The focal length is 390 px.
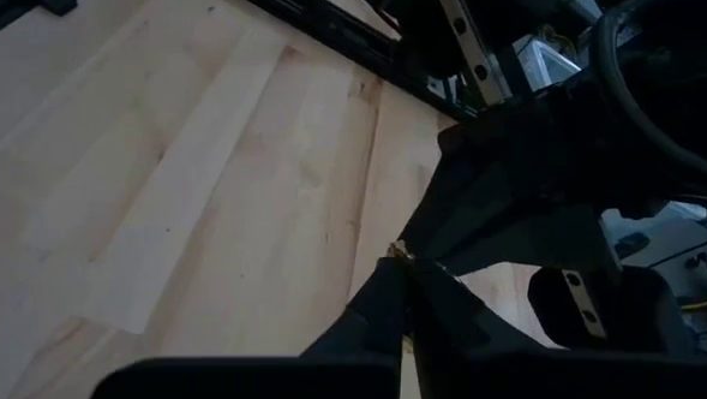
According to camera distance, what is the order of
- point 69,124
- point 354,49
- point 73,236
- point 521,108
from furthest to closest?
point 354,49, point 69,124, point 73,236, point 521,108

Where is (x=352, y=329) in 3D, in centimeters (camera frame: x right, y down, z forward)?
(0.0, 2.2, 6.5)

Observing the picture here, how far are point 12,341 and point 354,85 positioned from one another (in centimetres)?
41.3

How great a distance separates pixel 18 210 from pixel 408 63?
0.459 meters

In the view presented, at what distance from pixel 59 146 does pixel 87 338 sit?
0.144 metres

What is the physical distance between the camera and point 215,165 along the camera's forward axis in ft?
1.118

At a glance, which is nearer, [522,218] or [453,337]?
[453,337]

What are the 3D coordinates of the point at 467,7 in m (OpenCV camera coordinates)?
(0.045, -0.075, 0.153)

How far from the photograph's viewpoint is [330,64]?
505mm

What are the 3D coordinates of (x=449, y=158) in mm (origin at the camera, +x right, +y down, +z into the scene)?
(43, -18, 173)

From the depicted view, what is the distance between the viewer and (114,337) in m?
0.240

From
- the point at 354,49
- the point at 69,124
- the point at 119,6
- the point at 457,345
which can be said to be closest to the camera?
the point at 457,345

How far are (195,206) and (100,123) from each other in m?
0.100

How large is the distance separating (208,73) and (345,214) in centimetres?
19.7

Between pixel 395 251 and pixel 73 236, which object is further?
pixel 73 236

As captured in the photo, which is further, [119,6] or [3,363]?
[119,6]

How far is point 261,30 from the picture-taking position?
0.474 meters

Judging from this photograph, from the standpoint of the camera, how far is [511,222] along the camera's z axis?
0.472 feet

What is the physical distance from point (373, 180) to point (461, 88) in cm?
26.6

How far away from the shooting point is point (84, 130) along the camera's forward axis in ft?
0.989

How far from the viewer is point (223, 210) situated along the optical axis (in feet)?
1.054

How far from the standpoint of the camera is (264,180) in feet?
1.173

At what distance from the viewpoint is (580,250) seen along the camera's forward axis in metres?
0.144
